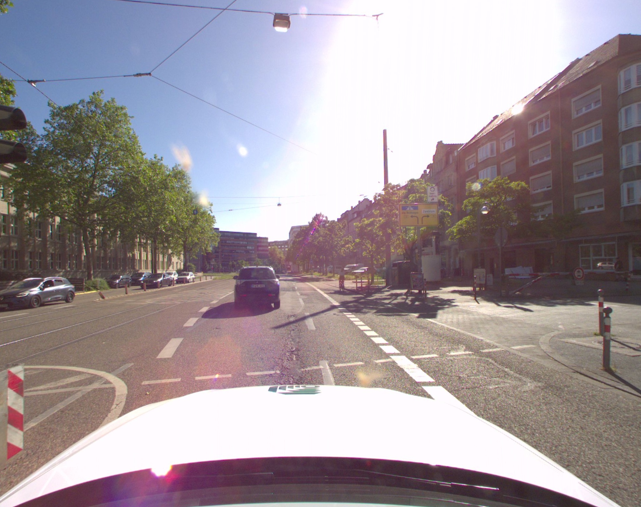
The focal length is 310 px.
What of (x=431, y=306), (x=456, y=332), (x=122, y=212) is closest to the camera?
(x=456, y=332)

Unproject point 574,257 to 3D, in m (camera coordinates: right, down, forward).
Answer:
(21.38, 0.40, 29.18)

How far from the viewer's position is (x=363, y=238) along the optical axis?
2662 cm

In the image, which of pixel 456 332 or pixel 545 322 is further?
pixel 545 322

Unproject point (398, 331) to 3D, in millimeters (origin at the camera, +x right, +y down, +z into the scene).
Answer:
(1772, 1819, 7540)

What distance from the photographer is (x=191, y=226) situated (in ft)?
147

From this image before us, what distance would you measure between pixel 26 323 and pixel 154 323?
4.63 m

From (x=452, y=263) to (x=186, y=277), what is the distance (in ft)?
123

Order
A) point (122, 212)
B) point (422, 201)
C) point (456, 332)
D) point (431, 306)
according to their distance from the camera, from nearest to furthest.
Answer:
point (456, 332) → point (431, 306) → point (422, 201) → point (122, 212)

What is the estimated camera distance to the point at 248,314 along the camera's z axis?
1058 cm

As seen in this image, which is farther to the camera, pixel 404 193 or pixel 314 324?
pixel 404 193

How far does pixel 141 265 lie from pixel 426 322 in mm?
64045

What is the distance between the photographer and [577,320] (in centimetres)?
884

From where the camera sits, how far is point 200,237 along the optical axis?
4970cm

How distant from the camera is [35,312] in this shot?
1180 centimetres

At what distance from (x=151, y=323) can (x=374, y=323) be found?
21.6 feet

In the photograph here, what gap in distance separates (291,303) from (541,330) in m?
8.91

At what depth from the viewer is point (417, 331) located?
25.1ft

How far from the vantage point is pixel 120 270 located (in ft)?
166

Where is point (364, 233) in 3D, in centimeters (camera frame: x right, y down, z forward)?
(348, -157, 2650)

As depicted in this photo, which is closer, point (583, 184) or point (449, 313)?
point (449, 313)

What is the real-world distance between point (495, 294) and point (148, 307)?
55.1 ft

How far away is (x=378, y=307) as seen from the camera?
1268 cm
